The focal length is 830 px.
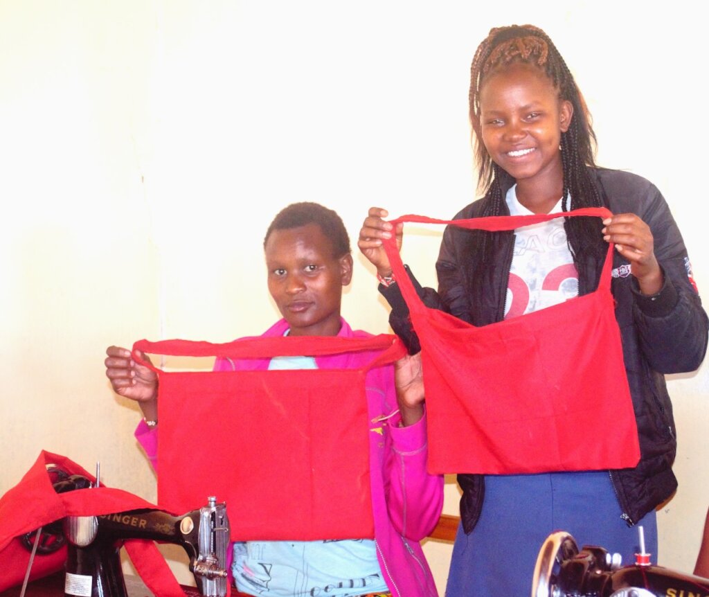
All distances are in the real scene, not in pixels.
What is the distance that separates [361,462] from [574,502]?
52 centimetres

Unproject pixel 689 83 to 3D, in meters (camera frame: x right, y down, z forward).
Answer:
(0.95, -0.61, 2.33)

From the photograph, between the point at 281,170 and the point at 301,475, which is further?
the point at 281,170

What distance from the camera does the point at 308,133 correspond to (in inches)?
118

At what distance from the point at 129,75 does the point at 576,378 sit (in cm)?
224

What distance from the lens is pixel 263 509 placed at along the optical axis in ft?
6.78

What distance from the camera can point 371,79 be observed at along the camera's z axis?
2844mm

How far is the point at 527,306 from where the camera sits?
2004mm

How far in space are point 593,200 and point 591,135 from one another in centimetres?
26

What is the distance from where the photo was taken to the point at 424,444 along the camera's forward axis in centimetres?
209

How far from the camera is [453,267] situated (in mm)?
2186

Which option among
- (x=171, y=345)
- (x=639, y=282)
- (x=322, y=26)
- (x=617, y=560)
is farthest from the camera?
(x=322, y=26)

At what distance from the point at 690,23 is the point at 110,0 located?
214 cm

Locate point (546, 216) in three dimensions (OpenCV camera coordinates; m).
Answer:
(0.44, -0.19, 1.90)

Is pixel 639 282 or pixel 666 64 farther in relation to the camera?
pixel 666 64

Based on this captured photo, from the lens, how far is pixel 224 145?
3.15 meters

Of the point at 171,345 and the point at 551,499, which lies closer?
the point at 551,499

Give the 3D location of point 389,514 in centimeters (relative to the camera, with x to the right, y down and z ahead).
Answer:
(9, 56, 214)

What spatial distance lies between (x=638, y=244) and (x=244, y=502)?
3.72ft

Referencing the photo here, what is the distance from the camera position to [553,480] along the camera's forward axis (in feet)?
6.25

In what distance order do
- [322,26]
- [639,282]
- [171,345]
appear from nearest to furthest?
1. [639,282]
2. [171,345]
3. [322,26]

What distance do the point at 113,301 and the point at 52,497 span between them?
4.65 ft

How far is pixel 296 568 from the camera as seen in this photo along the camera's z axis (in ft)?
6.71
